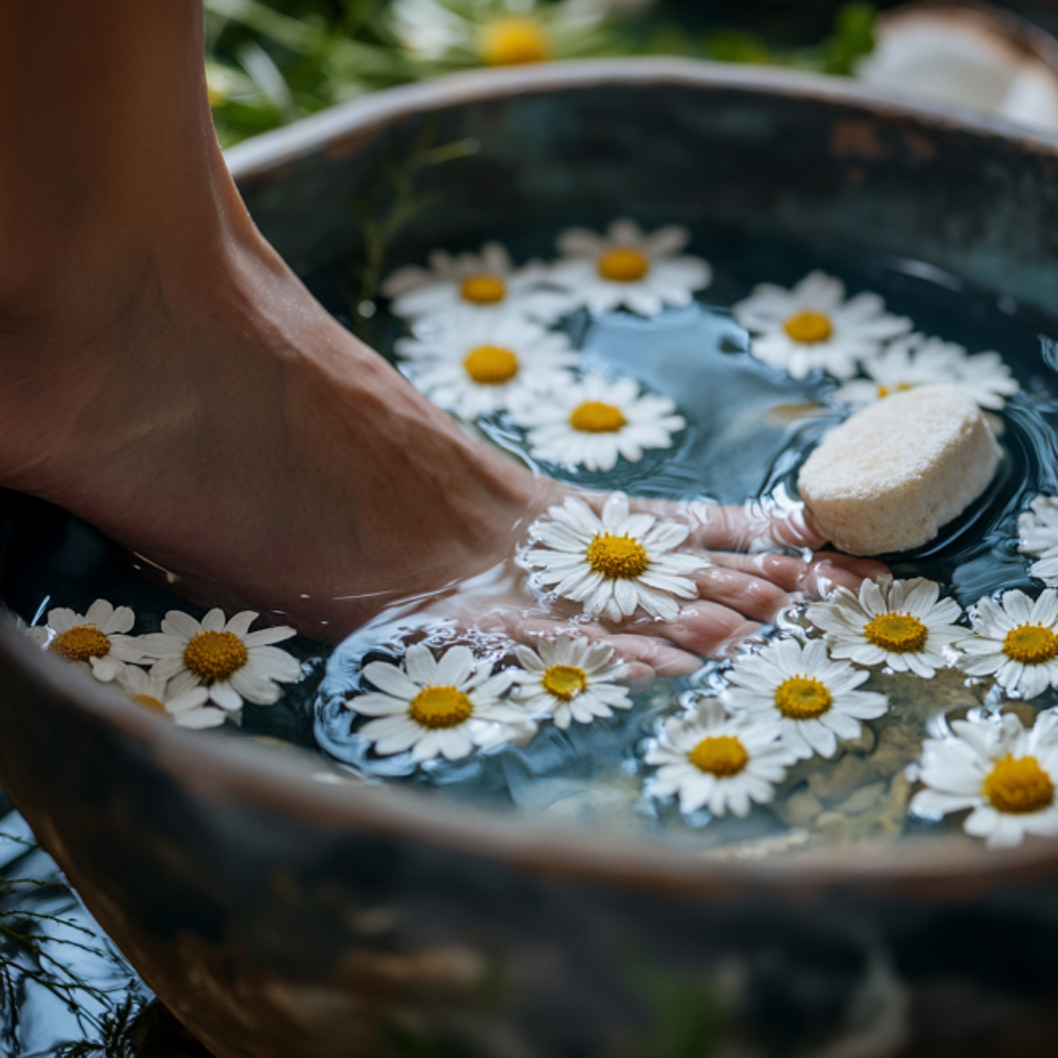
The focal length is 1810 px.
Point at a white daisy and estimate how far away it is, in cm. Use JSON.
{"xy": [930, 371], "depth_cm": 45.2}
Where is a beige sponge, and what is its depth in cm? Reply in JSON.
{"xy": [900, 470], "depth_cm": 40.2}
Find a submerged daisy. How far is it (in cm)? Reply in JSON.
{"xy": [473, 288], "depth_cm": 48.2}
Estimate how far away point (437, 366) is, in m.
0.461
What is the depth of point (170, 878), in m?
0.312
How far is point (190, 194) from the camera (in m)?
0.385
